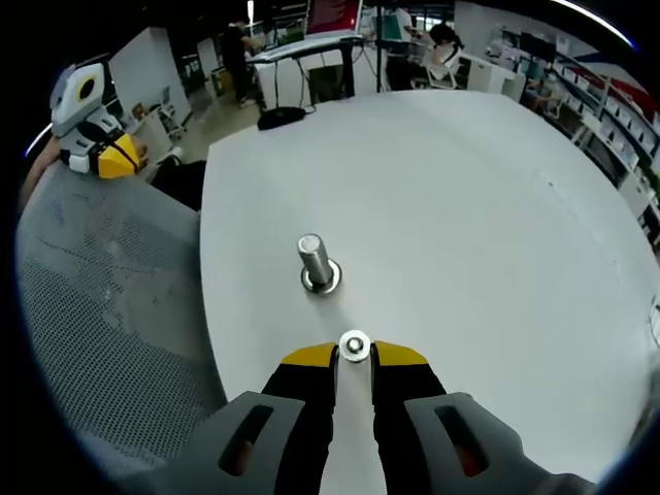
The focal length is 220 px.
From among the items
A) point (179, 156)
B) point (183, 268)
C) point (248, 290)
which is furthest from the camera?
point (179, 156)

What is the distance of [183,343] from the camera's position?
180mm

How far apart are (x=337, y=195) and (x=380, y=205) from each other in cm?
5.6

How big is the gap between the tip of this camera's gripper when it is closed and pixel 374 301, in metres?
0.07

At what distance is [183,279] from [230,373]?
0.14 m

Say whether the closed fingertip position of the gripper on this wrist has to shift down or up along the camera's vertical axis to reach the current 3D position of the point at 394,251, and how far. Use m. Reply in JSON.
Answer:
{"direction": "up", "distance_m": 0.051}

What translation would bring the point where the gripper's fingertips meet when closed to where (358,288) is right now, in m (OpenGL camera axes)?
(0.002, 0.016, -0.075)

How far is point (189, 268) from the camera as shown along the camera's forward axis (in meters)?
0.24

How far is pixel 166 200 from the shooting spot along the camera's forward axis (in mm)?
233

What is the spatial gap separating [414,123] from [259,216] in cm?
35.3

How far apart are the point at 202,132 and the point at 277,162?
3459 mm

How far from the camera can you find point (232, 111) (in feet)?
9.25

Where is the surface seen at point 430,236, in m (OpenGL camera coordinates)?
(0.095, 0.011, -0.229)

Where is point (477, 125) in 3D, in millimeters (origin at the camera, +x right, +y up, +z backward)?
(320, 292, -391)

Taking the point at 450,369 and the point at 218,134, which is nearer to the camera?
the point at 450,369

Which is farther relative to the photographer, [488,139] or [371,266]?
[488,139]

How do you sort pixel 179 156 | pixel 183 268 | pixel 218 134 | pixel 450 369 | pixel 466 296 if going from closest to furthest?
pixel 450 369 → pixel 466 296 → pixel 183 268 → pixel 179 156 → pixel 218 134

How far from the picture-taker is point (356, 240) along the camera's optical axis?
233 millimetres

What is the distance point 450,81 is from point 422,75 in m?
0.33

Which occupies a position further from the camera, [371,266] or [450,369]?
[371,266]

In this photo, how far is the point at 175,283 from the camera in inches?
8.32

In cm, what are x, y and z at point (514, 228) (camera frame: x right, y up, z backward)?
(22.6, 2.5, -22.6)

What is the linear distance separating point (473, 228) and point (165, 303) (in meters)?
0.38

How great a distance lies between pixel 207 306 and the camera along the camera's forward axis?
0.20 metres

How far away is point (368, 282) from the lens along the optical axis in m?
0.21

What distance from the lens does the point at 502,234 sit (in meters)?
0.22

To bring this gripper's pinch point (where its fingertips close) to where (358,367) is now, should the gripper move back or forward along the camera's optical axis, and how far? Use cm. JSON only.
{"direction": "forward", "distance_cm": 3.5}
